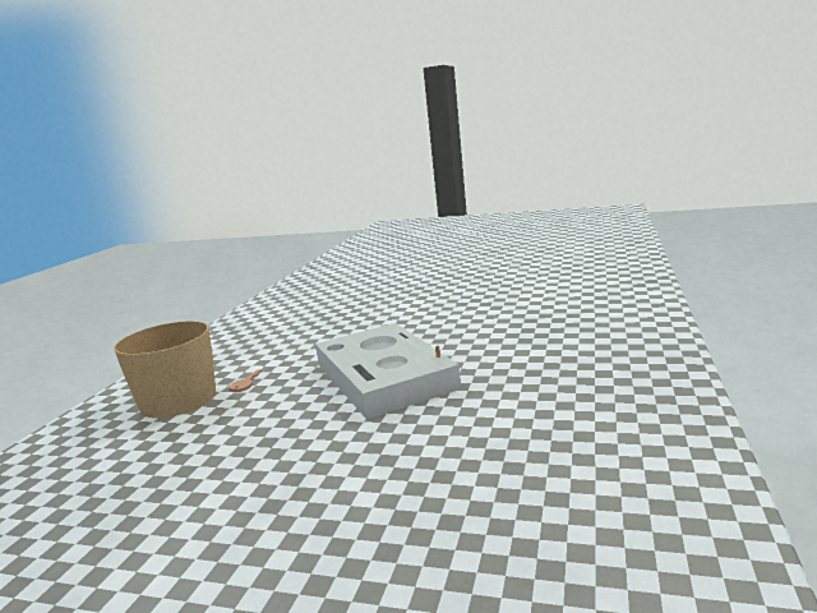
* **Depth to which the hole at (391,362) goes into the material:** 0.2 inches
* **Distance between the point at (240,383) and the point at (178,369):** 3.1 inches
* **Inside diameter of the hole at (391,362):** 1.2 inches
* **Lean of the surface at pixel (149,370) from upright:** 5°
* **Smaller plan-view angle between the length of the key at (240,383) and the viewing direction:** 21°
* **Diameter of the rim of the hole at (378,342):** 1.6 inches
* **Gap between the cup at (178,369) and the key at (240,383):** 0.5 inches
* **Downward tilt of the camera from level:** 18°
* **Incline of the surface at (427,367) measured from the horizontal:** 2°
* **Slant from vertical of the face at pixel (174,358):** 4°
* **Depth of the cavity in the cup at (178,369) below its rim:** 2.7 inches
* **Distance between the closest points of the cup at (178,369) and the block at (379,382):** 4.3 inches
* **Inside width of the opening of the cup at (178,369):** 3.4 inches
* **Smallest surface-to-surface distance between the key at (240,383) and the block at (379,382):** 2.6 inches
